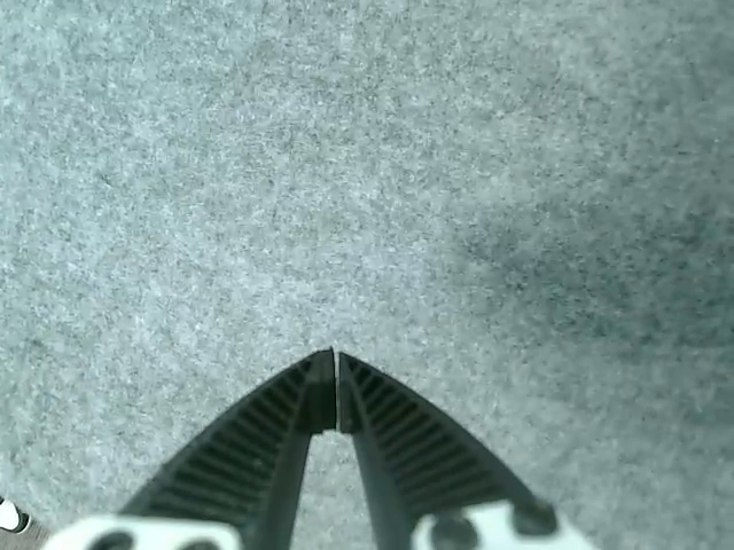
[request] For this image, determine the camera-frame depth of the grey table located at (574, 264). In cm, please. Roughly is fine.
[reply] 18 centimeters from the camera.
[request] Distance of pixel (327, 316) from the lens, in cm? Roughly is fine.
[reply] Pixel (327, 316) sits about 20 centimeters away.
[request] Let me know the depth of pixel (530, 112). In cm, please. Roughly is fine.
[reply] I'd estimate 18 centimeters.
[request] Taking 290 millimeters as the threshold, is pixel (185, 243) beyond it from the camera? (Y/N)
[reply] N
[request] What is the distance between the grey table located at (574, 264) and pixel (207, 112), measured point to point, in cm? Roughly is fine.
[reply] Roughly 15 centimeters.
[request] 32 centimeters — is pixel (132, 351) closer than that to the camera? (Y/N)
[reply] Y
